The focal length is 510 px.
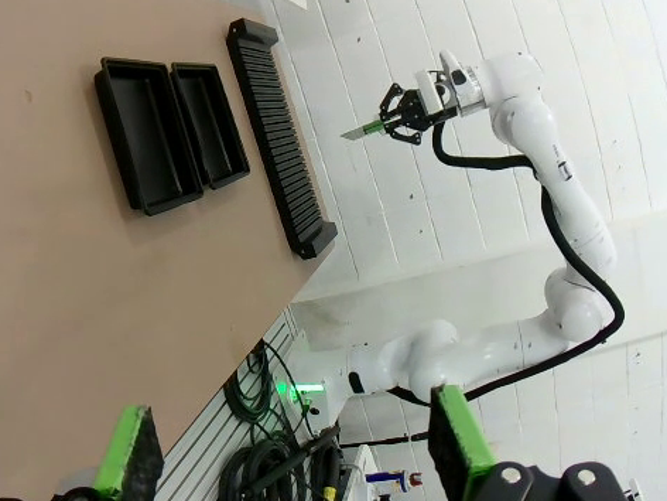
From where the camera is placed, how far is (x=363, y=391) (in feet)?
3.676

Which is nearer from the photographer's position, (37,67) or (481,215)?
(37,67)

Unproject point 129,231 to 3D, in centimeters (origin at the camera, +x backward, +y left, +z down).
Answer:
(-54.2, 22.8, -2.1)

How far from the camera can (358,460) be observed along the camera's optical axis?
1.307 metres

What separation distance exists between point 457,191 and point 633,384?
1.328m

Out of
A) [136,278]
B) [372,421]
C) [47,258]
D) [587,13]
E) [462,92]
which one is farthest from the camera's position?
[372,421]

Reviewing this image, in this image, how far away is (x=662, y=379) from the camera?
2124 mm

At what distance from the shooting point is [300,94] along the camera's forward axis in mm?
2150

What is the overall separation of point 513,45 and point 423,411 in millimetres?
1693

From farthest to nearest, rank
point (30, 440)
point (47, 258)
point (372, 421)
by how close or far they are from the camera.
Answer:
point (372, 421)
point (47, 258)
point (30, 440)

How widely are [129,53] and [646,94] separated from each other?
6.712 ft

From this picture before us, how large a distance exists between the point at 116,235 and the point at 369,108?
175.0 cm

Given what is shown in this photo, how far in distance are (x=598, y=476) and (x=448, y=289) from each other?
2.062 meters

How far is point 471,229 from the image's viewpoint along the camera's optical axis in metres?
2.112

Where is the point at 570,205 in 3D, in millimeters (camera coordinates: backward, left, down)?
(-873, -437, -81)

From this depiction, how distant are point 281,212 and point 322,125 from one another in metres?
1.292

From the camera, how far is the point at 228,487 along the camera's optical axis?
0.814 meters

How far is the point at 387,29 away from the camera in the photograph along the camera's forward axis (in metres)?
2.018

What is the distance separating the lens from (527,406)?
2.334 metres

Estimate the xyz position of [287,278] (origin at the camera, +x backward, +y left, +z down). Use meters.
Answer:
(-0.928, 0.083, 0.050)

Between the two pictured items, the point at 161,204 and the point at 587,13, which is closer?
the point at 161,204

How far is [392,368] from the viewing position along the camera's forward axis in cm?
109.0

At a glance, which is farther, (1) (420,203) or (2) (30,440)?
(1) (420,203)
